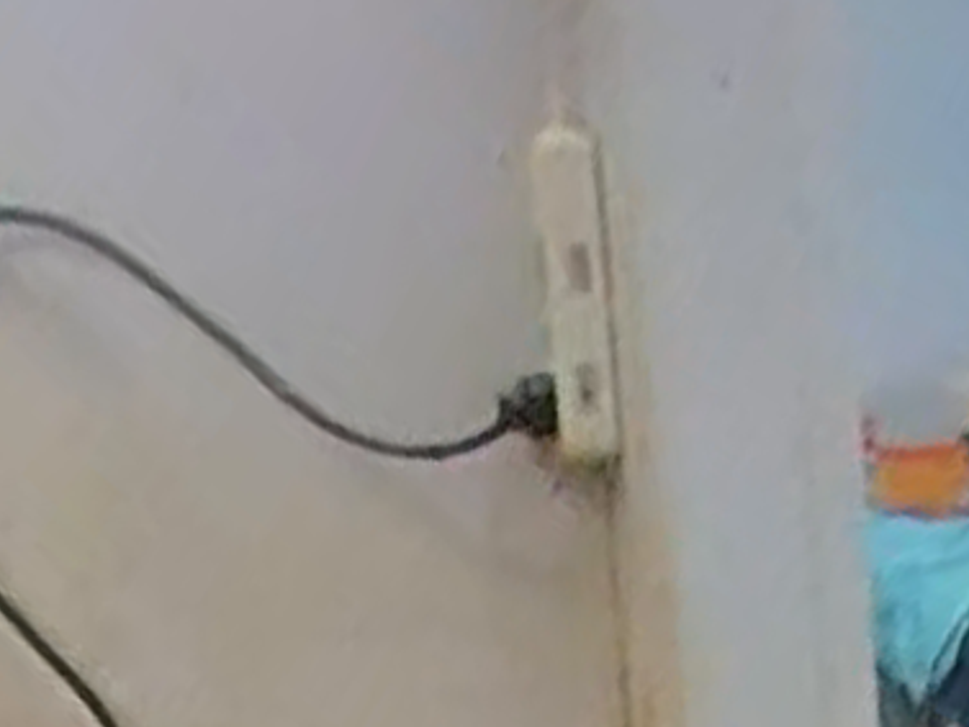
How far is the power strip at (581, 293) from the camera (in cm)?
94.0
